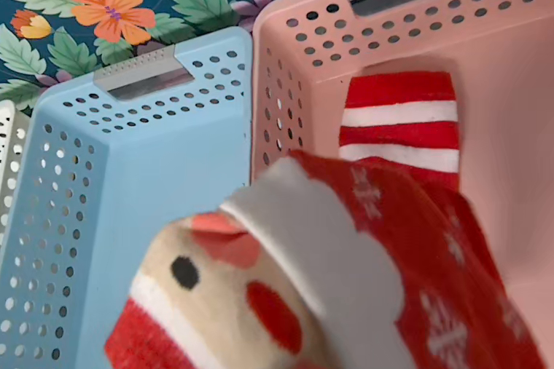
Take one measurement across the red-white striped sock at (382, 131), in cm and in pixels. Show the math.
Physical span ≈ 7.9 cm
Edges: (340, 131), (459, 131)
Span in the image = 459 − 340 = 119 px
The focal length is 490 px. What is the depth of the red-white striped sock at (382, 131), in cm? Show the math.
Distance = focal length × physical span ÷ span in the image = 490 × 7.9 ÷ 119 = 32.5 cm
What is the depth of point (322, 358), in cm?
9.6
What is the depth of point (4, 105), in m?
0.438
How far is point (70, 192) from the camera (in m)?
0.427
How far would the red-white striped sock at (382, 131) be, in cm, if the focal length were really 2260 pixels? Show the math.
Distance = focal length × physical span ÷ span in the image = 2260 × 7.9 ÷ 119 = 150.0 cm
